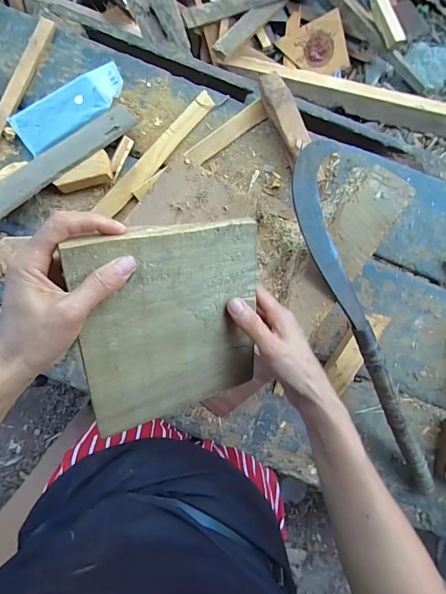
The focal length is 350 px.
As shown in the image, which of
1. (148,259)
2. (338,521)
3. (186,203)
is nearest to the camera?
(148,259)

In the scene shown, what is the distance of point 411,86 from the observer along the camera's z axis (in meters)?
1.234

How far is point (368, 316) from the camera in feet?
2.112

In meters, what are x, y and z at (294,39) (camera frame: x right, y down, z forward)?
(0.247, -0.894, 1.222)

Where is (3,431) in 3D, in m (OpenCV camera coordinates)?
(-0.805, 0.494, 1.291)

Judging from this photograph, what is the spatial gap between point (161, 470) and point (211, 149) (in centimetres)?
55.6

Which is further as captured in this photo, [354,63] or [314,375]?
[354,63]

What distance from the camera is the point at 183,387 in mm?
364

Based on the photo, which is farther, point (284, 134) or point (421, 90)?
point (421, 90)

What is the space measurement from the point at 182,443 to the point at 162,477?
45 mm

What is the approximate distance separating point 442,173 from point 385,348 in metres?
0.392

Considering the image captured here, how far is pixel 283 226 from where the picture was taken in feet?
1.790

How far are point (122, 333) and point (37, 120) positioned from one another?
578 millimetres

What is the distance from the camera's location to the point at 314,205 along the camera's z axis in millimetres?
471

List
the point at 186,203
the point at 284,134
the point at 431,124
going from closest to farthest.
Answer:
the point at 186,203 < the point at 284,134 < the point at 431,124

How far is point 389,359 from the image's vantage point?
0.684 m

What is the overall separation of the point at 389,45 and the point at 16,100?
113.3cm

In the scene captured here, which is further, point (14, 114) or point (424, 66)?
point (424, 66)

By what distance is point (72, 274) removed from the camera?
25.4 centimetres

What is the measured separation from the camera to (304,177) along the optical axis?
1.503ft

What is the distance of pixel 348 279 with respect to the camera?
524 mm

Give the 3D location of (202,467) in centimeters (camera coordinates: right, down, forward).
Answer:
(-2.3, 18.4, 38.0)

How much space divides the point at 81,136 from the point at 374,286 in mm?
622
